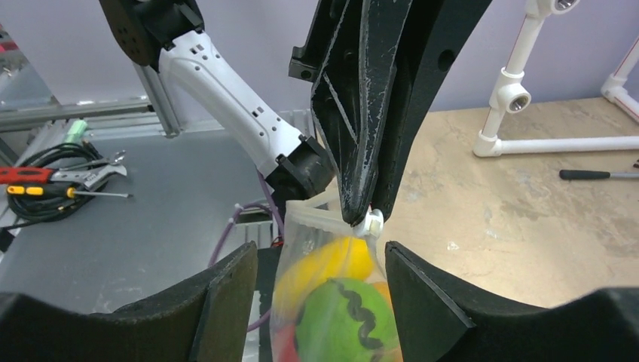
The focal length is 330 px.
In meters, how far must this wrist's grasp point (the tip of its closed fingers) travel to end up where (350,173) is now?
0.036

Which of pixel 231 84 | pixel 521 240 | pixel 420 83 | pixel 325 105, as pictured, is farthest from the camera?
pixel 521 240

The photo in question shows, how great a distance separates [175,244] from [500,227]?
51.5 cm

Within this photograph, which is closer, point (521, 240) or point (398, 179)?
point (398, 179)

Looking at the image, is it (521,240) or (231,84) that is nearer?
(231,84)

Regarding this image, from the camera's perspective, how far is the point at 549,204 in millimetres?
545

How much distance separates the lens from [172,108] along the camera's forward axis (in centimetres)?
67.1

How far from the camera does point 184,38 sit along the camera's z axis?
15.40 inches

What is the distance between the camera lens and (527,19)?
0.436 m

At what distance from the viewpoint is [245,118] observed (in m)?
0.407

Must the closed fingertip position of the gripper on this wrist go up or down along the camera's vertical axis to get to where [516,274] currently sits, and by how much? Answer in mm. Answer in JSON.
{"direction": "down", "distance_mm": 102}

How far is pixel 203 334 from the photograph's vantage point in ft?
0.250

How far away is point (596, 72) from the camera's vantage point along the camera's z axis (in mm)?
726

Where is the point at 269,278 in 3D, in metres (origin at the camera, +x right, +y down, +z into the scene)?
(-0.079, 0.131, 0.460)

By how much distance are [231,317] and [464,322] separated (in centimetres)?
6.7

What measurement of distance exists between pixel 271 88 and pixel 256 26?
5.11 inches

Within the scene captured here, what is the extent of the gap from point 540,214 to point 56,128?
0.972 m

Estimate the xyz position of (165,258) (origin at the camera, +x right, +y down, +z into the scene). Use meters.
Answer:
(-0.242, 0.110, 0.492)

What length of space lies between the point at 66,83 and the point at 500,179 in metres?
1.006

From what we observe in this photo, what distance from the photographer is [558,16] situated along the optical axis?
2.063ft

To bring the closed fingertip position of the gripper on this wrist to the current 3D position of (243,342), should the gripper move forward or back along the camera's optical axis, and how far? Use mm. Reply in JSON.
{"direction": "back", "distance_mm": 33}

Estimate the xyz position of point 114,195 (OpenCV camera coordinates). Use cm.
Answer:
(-37.0, 1.8, 56.8)

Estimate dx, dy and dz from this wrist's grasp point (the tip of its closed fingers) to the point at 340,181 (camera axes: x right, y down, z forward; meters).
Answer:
(0.009, -0.028, 0.017)

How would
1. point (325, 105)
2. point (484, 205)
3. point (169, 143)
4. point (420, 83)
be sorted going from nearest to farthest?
point (420, 83)
point (325, 105)
point (484, 205)
point (169, 143)

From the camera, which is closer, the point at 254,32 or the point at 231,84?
the point at 231,84

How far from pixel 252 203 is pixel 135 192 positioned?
0.220 m

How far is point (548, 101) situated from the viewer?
765 mm
